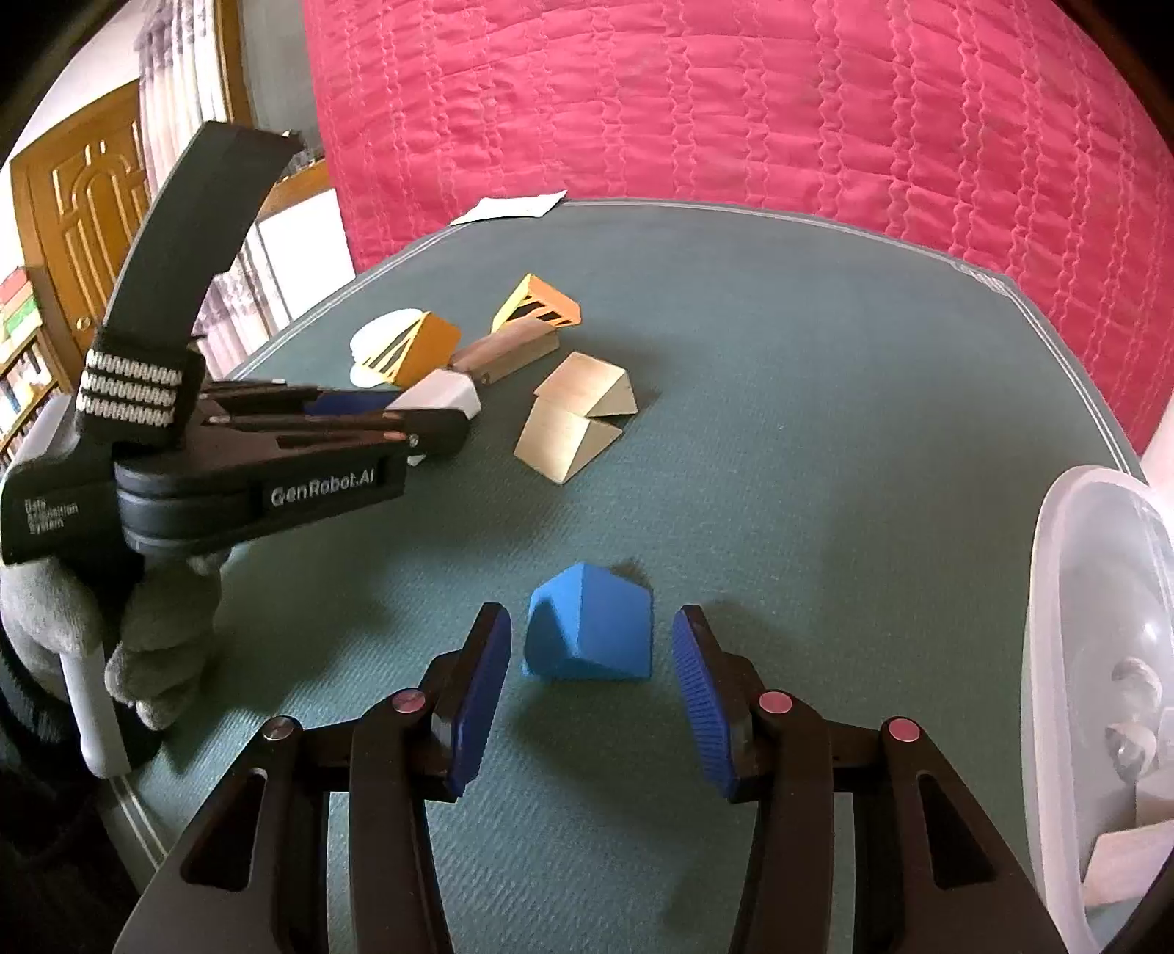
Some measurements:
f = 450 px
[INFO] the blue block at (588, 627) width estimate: 3.6 cm
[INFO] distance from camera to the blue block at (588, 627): 11.8 cm
